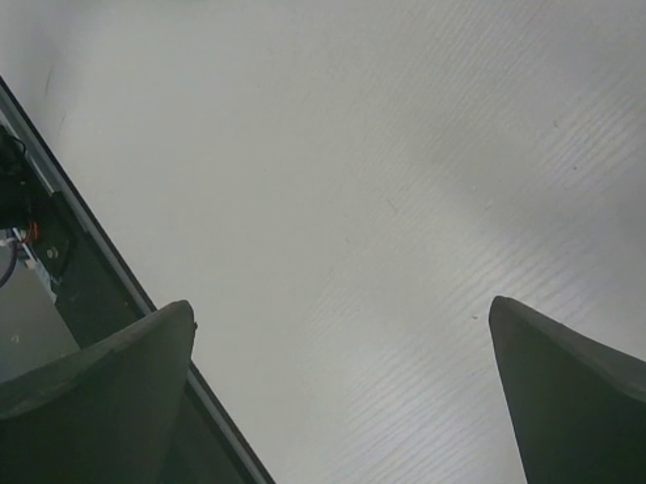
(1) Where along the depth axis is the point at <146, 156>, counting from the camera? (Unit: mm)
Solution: 474 mm
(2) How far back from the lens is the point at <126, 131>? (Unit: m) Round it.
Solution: 0.49 m
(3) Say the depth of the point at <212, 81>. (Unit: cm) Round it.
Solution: 40 cm
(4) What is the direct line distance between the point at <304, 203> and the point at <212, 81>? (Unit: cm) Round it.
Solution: 13 cm
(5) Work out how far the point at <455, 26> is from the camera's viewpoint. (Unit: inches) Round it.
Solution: 11 in
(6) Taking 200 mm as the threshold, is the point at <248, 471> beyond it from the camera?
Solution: Yes
